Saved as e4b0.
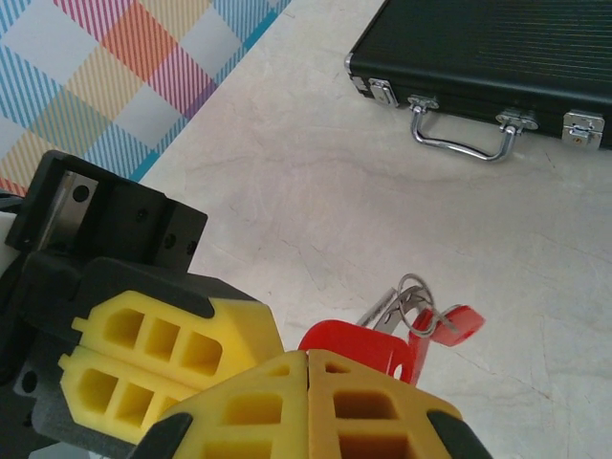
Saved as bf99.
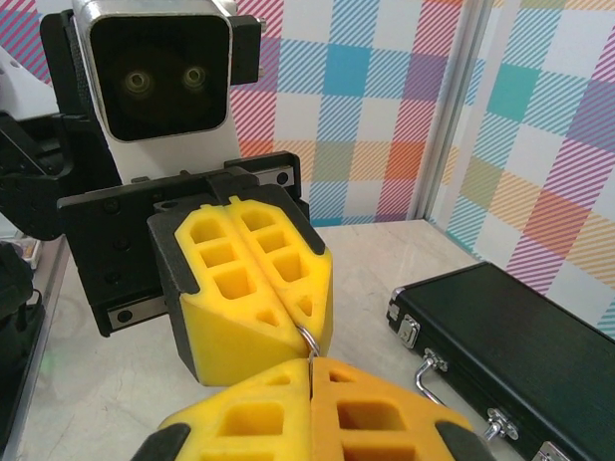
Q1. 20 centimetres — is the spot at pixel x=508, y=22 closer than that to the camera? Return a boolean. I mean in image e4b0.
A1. false

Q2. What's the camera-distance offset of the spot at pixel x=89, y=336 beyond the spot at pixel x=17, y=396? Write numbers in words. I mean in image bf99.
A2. nine centimetres

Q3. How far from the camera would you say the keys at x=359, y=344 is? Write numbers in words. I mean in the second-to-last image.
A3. ten centimetres

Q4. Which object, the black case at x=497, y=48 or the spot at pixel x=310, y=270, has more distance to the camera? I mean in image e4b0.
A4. the spot at pixel x=310, y=270

